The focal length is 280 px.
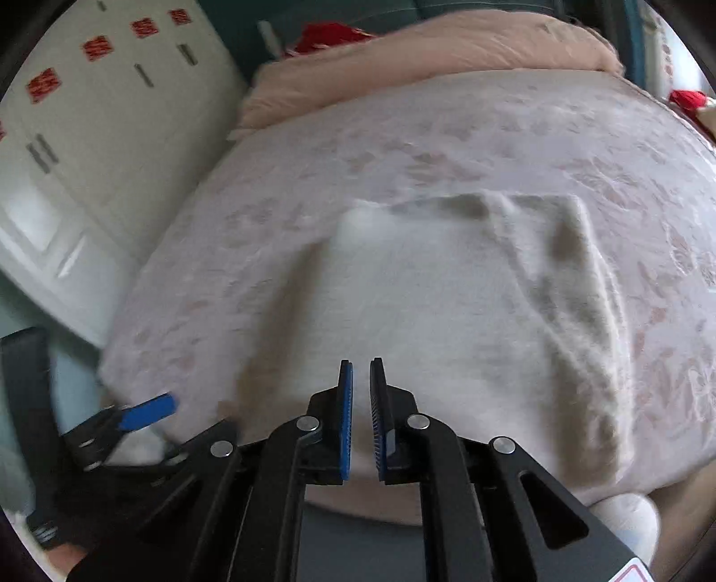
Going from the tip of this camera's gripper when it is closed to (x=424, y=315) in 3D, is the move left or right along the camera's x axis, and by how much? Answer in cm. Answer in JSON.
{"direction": "right", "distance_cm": 4.4}

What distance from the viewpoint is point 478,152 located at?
0.961 feet

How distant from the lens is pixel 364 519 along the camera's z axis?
14.1 cm

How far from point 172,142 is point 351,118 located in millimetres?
1248

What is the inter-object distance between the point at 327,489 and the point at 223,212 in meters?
0.461

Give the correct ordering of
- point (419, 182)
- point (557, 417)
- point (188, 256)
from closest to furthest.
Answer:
point (557, 417)
point (419, 182)
point (188, 256)

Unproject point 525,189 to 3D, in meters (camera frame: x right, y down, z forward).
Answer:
(0.171, -0.117, 0.231)

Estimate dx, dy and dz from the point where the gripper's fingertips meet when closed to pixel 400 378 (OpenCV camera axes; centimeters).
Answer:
(2.5, 1.2, 4.0)

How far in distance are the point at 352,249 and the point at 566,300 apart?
0.184 metres

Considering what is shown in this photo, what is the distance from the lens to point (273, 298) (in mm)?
258

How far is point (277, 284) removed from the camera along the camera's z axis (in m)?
0.267

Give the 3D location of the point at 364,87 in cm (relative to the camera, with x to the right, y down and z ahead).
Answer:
(1.5, -71.7, 71.9)

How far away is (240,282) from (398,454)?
0.275 meters

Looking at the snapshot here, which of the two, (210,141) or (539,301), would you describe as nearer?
(539,301)

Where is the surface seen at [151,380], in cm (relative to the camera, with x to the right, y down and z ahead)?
(-26.4, 9.9, 26.8)

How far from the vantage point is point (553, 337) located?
15.0 cm

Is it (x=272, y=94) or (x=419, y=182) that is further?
(x=272, y=94)

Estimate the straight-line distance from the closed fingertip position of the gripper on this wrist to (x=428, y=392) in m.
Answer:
0.053

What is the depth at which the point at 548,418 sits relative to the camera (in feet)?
0.416

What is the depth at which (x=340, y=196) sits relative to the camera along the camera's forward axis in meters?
0.322

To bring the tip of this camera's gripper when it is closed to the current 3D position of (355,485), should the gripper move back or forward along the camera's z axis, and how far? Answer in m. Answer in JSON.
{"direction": "forward", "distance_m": 0.023}

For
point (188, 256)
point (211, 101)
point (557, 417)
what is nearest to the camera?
point (557, 417)

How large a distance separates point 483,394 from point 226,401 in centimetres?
20.7

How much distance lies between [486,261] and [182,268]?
16.85 inches

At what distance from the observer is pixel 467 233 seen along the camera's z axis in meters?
0.216

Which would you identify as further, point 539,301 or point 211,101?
point 211,101

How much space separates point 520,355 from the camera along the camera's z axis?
0.152m
